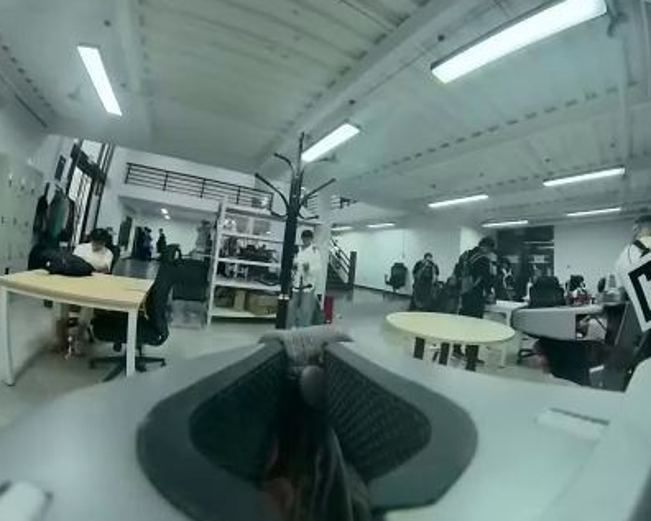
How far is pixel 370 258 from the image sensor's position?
21.500ft

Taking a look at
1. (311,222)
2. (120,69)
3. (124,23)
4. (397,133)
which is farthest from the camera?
(311,222)

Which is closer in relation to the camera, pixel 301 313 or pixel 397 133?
pixel 397 133

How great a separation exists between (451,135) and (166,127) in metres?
4.061

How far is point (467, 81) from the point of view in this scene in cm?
178.4

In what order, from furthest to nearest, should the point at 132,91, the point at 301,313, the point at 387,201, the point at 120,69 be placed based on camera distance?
the point at 387,201 → the point at 301,313 → the point at 132,91 → the point at 120,69

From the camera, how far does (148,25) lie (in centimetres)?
115.0

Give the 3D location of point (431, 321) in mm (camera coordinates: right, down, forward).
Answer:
(889, 523, 2026)

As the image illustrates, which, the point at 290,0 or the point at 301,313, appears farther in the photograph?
the point at 301,313

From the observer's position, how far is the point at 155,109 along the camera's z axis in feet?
7.945

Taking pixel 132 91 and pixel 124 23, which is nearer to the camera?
pixel 124 23

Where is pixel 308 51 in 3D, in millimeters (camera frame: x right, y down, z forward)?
(-115, -1737, 1631)

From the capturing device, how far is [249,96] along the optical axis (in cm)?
228.0

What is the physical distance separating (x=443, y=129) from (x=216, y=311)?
13.494 ft

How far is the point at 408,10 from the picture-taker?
115.1cm

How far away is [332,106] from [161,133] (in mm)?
2914

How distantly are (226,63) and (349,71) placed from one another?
45.78 inches

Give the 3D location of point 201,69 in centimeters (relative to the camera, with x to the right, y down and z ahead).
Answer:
(-119.8, -184.3, 180.1)

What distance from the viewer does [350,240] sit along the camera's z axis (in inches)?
268.95

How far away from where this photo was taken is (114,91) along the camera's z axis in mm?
1535

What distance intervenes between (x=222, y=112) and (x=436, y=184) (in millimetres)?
4120

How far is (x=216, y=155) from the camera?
387.0cm

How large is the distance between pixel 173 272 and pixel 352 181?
3967mm
